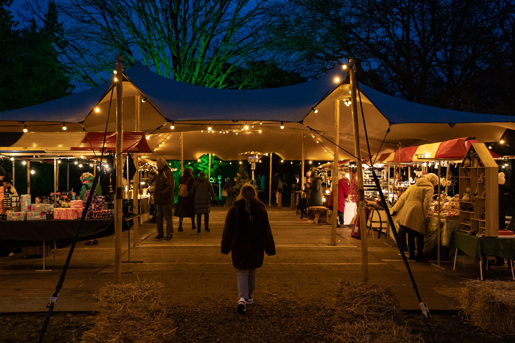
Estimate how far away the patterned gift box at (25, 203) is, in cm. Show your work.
Edges: (25, 194), (25, 212)
Real size ≈ 26.6 cm
Size in the image = 212 − 194 = 18 px
Focal length ≈ 400 px
Depth = focal length × real size / size in the image = 400 × 26.6 / 18 = 591.1 cm
